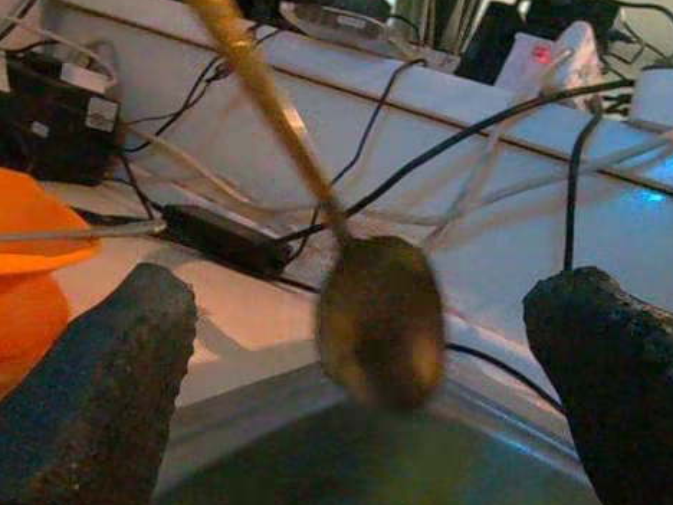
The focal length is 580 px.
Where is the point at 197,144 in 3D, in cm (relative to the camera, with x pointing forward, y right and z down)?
(65.6, -16.0, -12.2)

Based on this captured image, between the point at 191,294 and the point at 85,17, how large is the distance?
31.32 inches

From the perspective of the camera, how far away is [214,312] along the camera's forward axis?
0.439m

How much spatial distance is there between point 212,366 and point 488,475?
0.708ft

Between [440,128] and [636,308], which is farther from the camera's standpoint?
[440,128]

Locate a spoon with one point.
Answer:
(376, 314)

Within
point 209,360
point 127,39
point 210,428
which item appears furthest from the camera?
point 127,39

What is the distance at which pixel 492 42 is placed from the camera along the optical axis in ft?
1.853

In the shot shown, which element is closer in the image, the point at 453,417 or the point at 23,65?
the point at 453,417

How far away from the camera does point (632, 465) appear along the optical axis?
75 mm

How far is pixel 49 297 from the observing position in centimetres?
32.5

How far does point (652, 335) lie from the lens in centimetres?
7.4

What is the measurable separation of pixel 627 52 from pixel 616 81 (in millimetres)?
76

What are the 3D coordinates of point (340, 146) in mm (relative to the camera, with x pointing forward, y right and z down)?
(567, 2, -103)

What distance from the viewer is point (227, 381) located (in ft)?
1.117

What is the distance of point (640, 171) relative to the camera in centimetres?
44.2

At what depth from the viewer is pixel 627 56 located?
531 mm

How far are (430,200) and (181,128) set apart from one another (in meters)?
0.316
